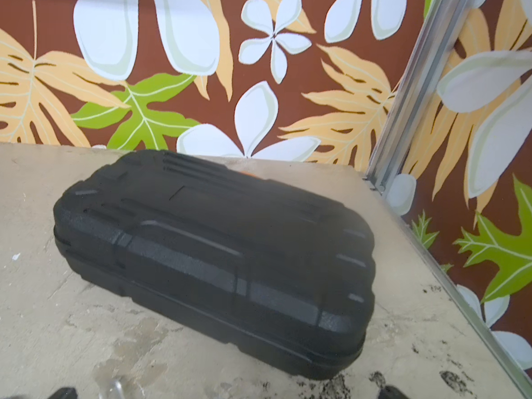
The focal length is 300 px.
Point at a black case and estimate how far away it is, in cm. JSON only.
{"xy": [240, 254], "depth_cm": 20.4}
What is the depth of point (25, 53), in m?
0.40
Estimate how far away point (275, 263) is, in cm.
20.1
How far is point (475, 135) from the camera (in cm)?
35.5
